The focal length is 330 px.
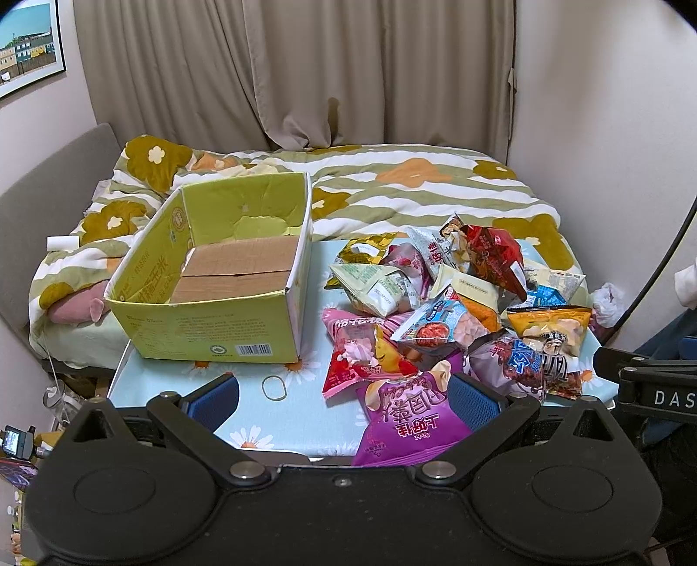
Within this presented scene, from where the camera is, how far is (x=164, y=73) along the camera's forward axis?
3.573 feet

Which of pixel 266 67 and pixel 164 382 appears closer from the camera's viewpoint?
pixel 164 382

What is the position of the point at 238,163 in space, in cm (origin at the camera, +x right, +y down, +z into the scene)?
(-47.0, -61.8, 129.7)

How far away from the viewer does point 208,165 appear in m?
1.195

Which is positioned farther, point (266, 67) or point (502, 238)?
point (266, 67)

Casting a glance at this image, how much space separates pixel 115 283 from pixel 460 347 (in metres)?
0.417

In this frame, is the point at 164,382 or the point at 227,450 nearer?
the point at 227,450

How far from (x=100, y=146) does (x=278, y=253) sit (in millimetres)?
1430

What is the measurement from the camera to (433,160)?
118.5 centimetres

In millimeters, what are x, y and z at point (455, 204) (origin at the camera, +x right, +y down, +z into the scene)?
(360, -321, 987)

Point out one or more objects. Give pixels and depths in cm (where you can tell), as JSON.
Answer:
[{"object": "purple bag", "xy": [410, 418], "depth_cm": 26.3}, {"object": "empty yellow-green cardboard box", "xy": [209, 279], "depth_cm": 50.5}, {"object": "daisy-print cloth", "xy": [174, 383], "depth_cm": 37.8}, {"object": "rubber band", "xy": [275, 388]}]

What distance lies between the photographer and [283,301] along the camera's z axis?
1.057ft

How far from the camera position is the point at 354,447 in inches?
12.60

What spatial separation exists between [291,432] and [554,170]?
52.82 inches

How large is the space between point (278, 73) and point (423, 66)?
0.657m

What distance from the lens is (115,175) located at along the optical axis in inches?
41.37

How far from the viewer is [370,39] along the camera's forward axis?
3.536ft

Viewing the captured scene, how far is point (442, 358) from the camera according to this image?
0.328 metres
